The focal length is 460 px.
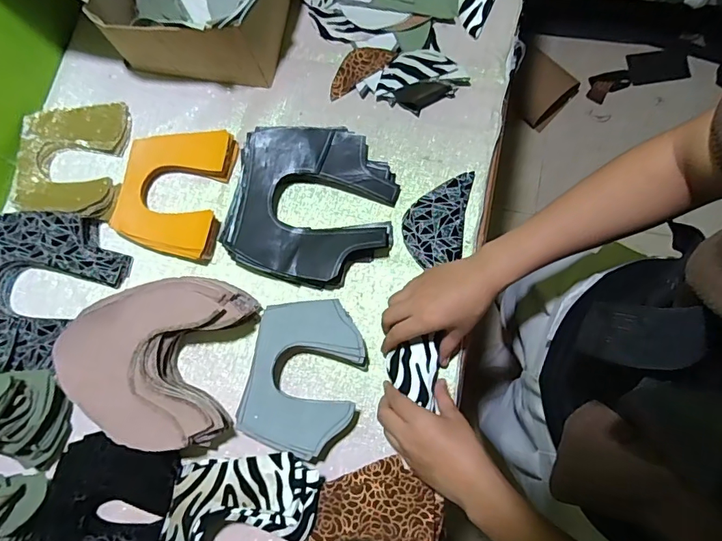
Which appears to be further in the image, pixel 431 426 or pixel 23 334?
pixel 23 334

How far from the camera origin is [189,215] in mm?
565

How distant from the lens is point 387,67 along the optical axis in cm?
58.4

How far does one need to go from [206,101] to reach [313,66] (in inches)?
5.84

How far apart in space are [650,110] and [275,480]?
4.429 feet

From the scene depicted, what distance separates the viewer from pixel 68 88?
642 mm

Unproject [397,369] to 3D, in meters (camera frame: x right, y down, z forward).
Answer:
(0.040, 0.105, 0.492)

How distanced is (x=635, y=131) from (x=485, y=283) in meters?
1.11

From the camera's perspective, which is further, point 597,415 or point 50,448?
point 50,448

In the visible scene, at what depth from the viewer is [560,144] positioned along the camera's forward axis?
4.159ft

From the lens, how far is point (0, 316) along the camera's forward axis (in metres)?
0.55

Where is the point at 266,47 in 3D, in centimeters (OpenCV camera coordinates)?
(-11.3, -26.9, 56.5)

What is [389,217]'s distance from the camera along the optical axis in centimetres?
55.6

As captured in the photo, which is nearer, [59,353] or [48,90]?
[59,353]

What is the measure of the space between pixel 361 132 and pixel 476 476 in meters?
0.41

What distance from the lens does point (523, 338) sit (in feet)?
1.88

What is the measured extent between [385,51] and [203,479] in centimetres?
54.1

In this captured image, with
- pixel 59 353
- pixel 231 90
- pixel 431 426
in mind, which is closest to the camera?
pixel 431 426

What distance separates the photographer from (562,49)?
1347 millimetres

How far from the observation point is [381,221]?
554 mm

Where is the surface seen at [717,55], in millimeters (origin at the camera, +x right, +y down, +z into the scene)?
(971, -585, 1207)

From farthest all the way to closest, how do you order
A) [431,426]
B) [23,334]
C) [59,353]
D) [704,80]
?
1. [704,80]
2. [23,334]
3. [59,353]
4. [431,426]

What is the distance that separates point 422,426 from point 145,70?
0.57 metres
